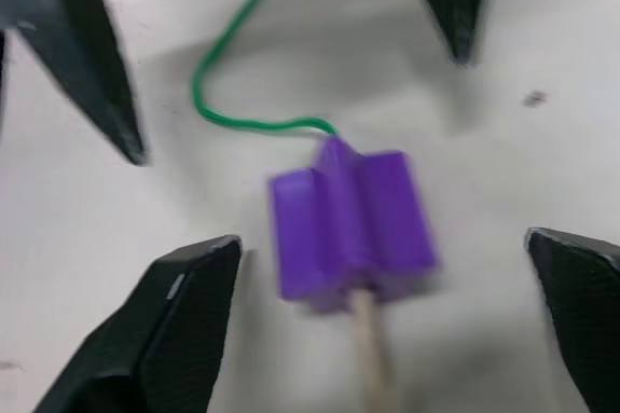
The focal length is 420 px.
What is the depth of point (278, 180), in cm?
9.9
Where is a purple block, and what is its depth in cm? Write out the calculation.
Position in the image: (348, 218)
Opposite edges: (333, 138), (360, 285)
Span in pixels = √((360 − 333)² + (285 − 138)²) = 149 px
Real span ≈ 3.4 cm
Distance from the camera = focal length × real span ÷ span in pixels = 420 × 3.4 ÷ 149 = 9.6 cm
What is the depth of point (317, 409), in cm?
9.0
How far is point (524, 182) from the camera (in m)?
0.11
